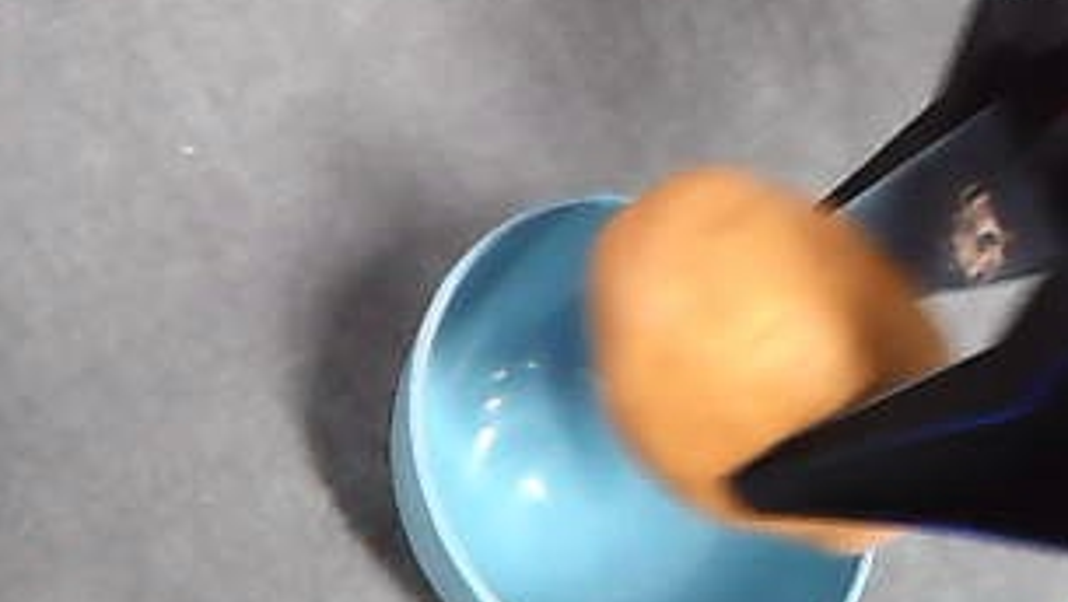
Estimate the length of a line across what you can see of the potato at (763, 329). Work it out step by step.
Actual size ≈ 6.2 cm
Edge pixels: (711, 512), (801, 199)
Size in pixels = √((801 − 711)² + (512 − 199)²) = 326 px
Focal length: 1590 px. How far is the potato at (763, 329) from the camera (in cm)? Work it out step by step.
Distance = focal length × actual size ÷ size in pixels = 1590 × 6.2 ÷ 326 = 30.2 cm
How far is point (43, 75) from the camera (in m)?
0.385
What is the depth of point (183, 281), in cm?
38.2
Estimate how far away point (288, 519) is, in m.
0.373
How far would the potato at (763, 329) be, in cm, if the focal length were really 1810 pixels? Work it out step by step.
Distance = focal length × actual size ÷ size in pixels = 1810 × 6.2 ÷ 326 = 34.4 cm
